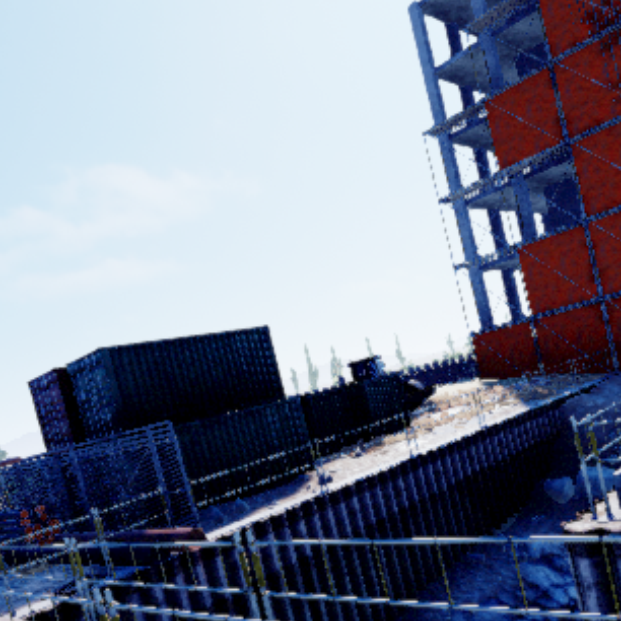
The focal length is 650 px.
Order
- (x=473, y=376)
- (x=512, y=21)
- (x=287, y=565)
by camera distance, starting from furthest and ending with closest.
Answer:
(x=473, y=376) > (x=512, y=21) > (x=287, y=565)

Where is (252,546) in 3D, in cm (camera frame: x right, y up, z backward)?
(-55, -228, -598)

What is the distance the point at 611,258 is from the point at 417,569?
21.5 metres

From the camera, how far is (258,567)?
5.95 metres

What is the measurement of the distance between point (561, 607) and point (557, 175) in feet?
92.1

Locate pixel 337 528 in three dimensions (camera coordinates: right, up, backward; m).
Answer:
(0.73, -5.67, -16.02)

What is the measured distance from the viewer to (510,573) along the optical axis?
18.1 metres

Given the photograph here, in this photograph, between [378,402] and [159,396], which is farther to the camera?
[378,402]

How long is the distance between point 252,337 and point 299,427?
11.6 feet

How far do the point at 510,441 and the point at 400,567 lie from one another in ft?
24.4

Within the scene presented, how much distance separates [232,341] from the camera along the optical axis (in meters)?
21.7

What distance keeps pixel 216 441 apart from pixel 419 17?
32672 mm

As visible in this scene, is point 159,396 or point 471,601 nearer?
point 471,601

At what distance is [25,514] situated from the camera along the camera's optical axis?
1738cm

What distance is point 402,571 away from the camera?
56.4 feet

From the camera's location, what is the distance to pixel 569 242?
33.9 metres

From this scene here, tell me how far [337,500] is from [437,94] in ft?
103

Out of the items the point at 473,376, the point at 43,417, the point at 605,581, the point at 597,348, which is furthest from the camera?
the point at 473,376

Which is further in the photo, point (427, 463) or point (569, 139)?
point (569, 139)

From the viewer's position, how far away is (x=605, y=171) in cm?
3249

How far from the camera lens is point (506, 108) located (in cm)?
3610

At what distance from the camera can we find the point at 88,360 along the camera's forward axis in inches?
762

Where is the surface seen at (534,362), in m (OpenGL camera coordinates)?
(12.56, -3.03, -35.41)
